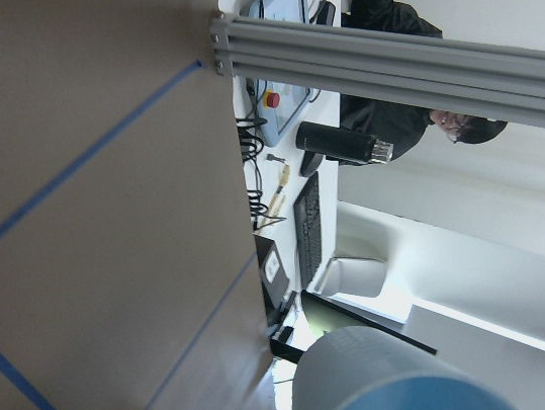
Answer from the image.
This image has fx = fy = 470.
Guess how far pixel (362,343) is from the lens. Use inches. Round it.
9 in.
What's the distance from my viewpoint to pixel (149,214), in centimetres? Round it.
52 cm.
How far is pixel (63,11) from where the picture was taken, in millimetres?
360 mm.
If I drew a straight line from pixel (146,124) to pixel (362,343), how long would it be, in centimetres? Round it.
35 cm.
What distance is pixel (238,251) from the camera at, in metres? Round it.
0.77 m.
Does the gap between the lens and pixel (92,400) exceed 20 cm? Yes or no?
Yes.
